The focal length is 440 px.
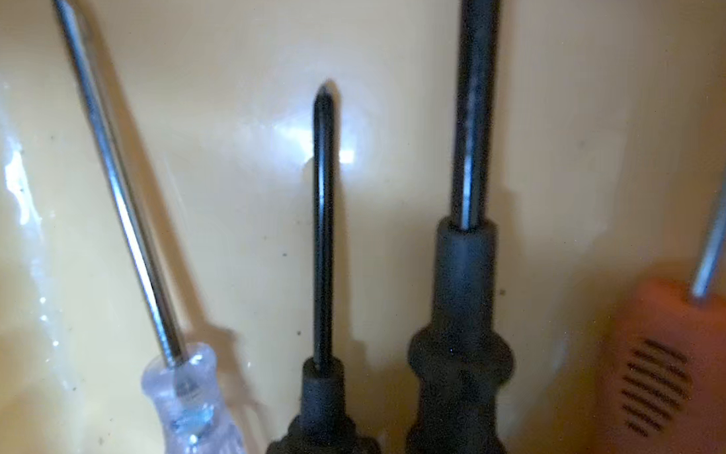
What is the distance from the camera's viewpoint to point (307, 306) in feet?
0.340

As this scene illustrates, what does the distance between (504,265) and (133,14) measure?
0.282 ft

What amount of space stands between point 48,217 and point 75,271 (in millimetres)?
13

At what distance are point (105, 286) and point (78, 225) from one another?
1.5cm

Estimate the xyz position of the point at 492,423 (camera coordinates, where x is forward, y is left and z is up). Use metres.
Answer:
(0.094, -0.025, -0.036)

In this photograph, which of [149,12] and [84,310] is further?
[84,310]

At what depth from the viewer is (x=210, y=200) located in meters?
0.094

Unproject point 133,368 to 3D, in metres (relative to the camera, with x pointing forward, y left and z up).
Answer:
(0.108, 0.059, -0.034)

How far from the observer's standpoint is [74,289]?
3.97 inches

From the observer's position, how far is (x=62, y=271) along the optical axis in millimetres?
99

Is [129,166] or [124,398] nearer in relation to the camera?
[129,166]

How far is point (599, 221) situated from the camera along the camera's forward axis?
9.0cm

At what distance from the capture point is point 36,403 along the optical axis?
0.106 metres

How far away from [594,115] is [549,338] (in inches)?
1.71

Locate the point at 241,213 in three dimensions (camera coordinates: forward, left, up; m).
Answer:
(0.095, 0.027, 0.003)

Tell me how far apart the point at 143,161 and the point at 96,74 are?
0.018m

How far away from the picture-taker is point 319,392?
0.329ft

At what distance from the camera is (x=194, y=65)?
82 mm

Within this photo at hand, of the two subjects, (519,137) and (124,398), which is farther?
(124,398)

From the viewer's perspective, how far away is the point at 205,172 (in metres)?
0.091
